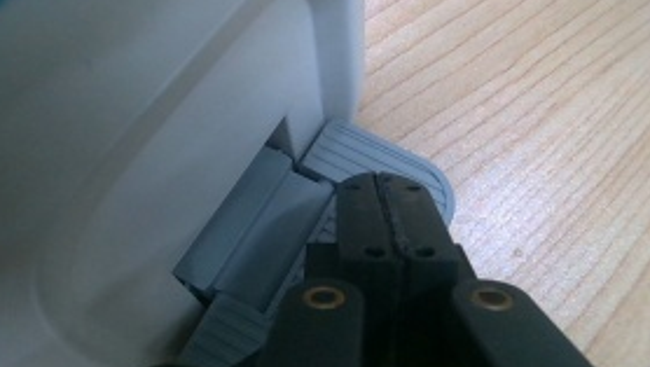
What distance separates the grey pedal at [379, 157] from the camera? No need to be exact. Say it as you would aloud. Answer: One hundred eleven millimetres
depth of the point at [604, 333]
No need to be exact. Say it as you would aloud. Answer: One hundred eleven millimetres
Estimate the distance between the camera and the point at [258, 286]. No need to be exact. Say it as you would aloud. Answer: Ninety-one millimetres
How far is the point at [492, 220] from where the picture was taken? No need to be exact. Say it as you would aloud. Answer: One hundred twenty-seven millimetres
